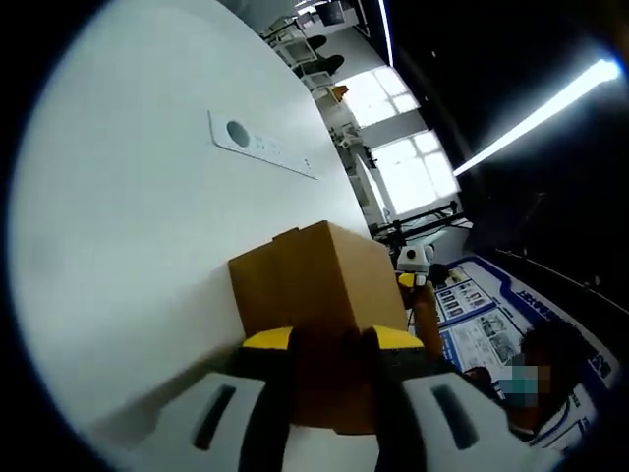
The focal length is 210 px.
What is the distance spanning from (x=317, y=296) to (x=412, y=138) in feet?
17.389

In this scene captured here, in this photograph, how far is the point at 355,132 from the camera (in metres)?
4.284

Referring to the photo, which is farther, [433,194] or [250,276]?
[433,194]

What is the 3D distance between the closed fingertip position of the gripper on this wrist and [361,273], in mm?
37

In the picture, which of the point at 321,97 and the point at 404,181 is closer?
the point at 321,97

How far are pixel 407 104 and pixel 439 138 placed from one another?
3.939ft

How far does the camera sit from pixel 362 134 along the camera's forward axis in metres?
4.555

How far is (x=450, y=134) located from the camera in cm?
350.5

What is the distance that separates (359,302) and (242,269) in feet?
0.259

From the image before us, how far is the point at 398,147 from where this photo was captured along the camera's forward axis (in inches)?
174.47

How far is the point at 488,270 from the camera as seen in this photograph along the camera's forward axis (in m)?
3.009

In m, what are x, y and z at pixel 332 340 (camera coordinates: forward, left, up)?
(0.100, -0.002, -0.054)

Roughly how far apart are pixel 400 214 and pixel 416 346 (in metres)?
4.918

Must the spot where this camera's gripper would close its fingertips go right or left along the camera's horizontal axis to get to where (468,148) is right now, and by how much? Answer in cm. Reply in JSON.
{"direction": "right", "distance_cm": 284.0}

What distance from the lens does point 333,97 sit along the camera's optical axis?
360.6 cm

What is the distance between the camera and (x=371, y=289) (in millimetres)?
132

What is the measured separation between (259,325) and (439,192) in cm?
517.6

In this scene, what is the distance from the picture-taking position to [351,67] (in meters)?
4.058

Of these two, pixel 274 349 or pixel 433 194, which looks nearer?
pixel 274 349

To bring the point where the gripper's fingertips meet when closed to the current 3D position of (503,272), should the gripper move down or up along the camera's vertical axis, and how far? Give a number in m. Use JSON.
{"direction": "down", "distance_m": 0.549}

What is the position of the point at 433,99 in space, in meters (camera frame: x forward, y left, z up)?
(3.395, -2.378, 3.130)

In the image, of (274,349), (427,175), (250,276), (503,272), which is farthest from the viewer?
(427,175)

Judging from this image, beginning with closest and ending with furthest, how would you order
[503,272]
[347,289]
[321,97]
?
1. [347,289]
2. [503,272]
3. [321,97]

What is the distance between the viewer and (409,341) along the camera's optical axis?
0.087 m

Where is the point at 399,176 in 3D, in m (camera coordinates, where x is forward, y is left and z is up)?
(4.536, -1.693, 1.482)

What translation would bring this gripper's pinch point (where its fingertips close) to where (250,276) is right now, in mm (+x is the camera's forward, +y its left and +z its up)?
(2, 49, 26)

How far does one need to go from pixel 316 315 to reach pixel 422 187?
5.046 metres
